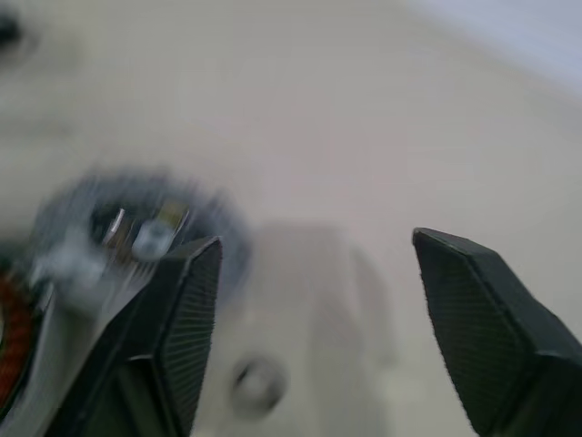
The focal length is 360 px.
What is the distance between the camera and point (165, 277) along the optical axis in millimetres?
71

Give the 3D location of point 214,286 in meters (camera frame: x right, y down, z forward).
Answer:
(-0.019, 0.016, 0.090)

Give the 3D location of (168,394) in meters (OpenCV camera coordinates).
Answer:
(-0.021, 0.030, 0.061)

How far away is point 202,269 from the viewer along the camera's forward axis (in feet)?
0.261

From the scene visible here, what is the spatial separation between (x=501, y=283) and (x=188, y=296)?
61mm

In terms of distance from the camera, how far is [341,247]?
162 mm

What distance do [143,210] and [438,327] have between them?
0.113m

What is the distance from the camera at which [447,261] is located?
0.080 metres

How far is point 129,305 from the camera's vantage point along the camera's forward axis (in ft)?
0.213

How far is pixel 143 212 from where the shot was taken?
0.460 feet

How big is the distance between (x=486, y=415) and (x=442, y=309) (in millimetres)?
24

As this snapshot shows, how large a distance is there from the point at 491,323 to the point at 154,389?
61 millimetres

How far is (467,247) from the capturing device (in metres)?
0.078

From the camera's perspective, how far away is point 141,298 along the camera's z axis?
0.066 metres

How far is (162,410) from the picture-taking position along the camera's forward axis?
0.204 feet

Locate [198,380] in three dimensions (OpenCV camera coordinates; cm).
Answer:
(-1.9, 3.3, 7.5)
